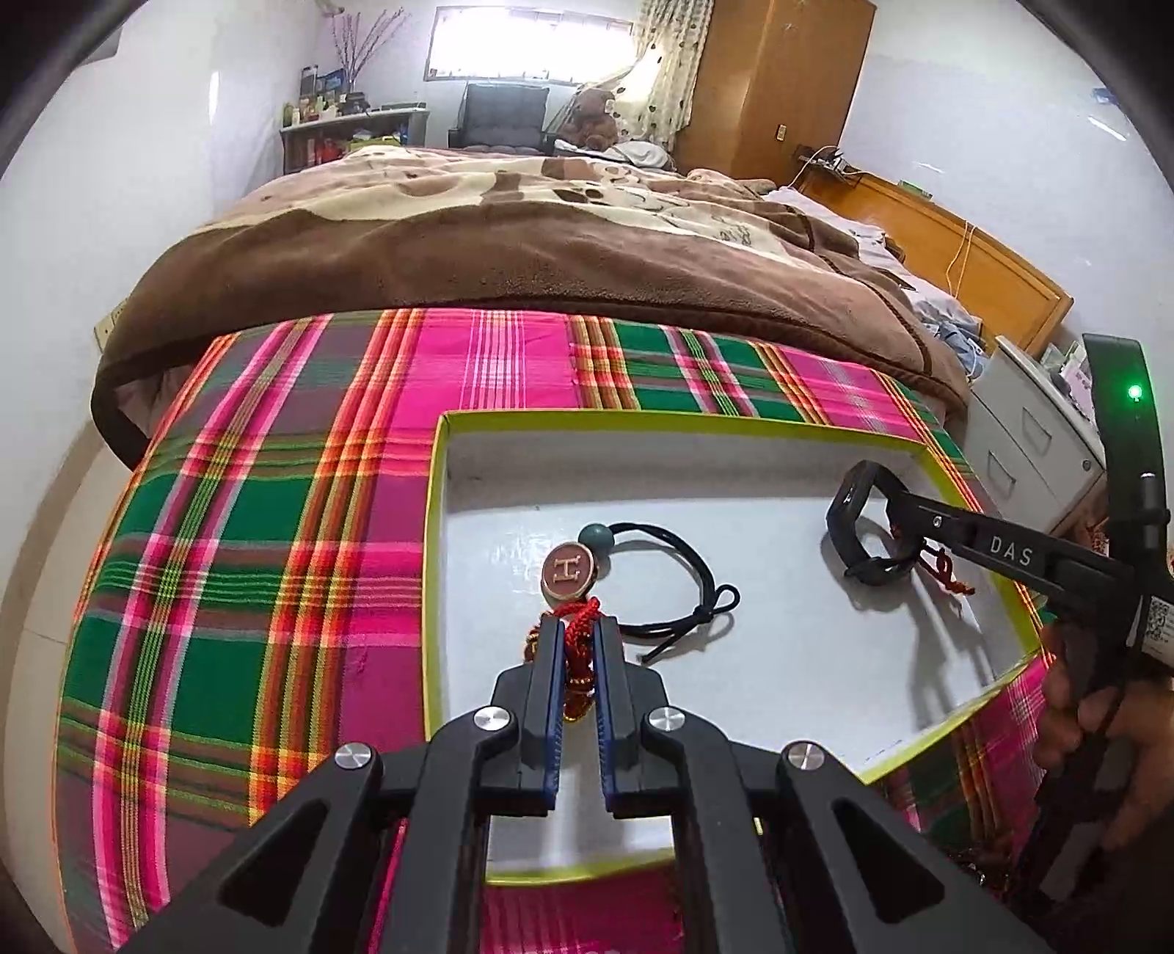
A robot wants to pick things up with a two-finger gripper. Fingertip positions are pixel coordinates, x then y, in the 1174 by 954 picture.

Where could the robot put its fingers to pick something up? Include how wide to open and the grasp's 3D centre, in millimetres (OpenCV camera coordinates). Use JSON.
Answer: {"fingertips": [[561, 820], [577, 906]], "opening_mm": 27, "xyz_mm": [-3, 94, 94]}

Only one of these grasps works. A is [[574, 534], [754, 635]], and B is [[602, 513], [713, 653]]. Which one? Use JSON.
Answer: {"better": "B", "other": "blocked"}

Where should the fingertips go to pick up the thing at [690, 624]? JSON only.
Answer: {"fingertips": [[587, 503], [729, 663]]}

